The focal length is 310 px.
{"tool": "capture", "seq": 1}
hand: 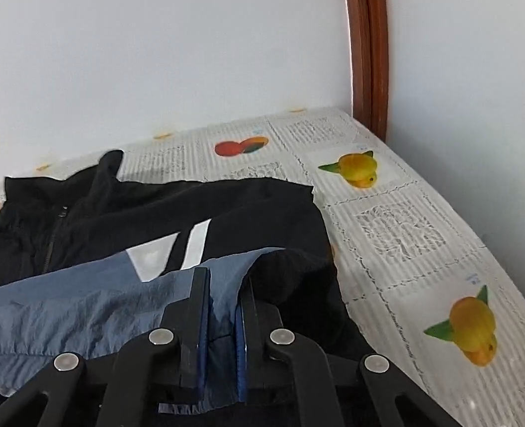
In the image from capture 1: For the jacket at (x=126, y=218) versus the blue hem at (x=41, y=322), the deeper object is the jacket.
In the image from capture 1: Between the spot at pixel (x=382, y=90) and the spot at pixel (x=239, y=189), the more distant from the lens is the spot at pixel (x=382, y=90).
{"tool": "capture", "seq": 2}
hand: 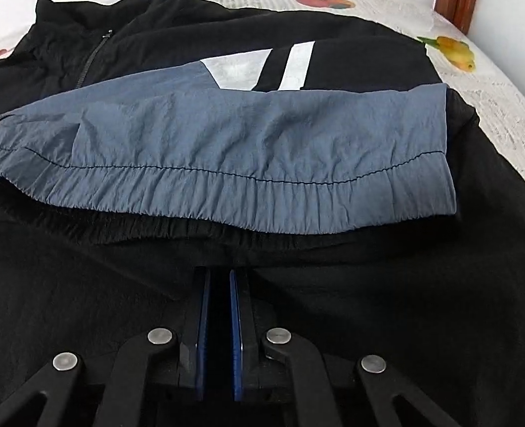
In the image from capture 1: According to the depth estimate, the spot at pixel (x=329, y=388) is 2.4 inches from the camera.
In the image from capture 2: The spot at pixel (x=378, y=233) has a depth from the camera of 5.0 inches.
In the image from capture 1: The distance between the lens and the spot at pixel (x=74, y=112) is 17.4 inches.
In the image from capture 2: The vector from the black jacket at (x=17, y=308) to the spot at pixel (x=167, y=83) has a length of 6.6 inches.
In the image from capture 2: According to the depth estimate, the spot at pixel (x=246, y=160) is 4.7 inches from the camera.
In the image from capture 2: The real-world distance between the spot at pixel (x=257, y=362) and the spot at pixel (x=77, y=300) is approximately 3.5 inches.
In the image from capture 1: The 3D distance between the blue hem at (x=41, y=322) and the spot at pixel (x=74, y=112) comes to 16.2 inches.
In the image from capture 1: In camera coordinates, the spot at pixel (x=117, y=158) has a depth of 14.7 inches.
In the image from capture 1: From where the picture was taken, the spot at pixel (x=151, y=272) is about 10.1 inches away.
